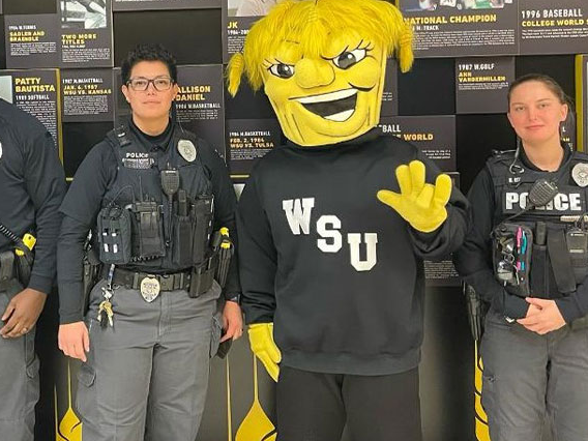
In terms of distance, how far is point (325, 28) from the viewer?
2.18 m

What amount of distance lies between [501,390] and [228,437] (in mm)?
1088

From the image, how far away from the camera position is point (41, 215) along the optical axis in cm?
243

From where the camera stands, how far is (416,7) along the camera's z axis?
2.72 m

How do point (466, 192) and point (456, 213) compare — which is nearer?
point (456, 213)

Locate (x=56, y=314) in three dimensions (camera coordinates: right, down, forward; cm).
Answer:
(-93, 37, 278)

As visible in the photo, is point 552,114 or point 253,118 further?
point 253,118

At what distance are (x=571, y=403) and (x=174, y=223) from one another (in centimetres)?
137

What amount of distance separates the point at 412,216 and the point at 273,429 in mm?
1230

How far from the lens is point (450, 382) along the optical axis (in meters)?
2.83

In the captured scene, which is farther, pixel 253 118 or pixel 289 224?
pixel 253 118

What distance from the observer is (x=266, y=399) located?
111 inches

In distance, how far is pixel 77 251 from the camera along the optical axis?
7.58 ft

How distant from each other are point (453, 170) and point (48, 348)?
5.61 feet

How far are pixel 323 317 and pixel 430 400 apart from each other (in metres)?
0.88

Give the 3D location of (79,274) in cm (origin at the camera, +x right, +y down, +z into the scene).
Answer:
(-70, 18, 232)

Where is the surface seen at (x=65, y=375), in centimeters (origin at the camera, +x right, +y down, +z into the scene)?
(-90, 61, 280)

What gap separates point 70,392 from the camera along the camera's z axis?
9.19ft

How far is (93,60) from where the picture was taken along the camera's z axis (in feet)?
8.97

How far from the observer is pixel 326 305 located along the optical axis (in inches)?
86.0

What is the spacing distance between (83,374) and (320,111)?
1.15m
